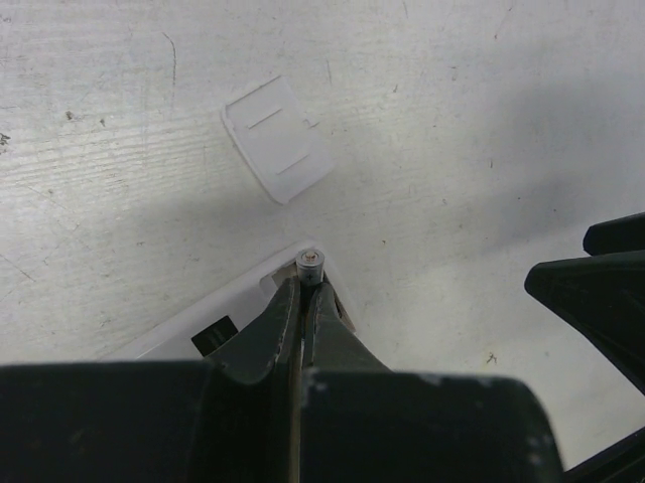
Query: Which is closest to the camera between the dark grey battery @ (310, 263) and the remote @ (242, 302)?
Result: the dark grey battery
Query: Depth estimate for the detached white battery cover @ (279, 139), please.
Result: 179 mm
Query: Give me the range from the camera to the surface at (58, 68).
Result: 147 mm
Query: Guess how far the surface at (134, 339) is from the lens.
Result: 166 mm
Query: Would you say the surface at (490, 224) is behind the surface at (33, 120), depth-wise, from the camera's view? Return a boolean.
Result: true
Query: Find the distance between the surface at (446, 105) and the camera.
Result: 208 mm
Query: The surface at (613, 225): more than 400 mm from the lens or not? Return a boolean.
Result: false
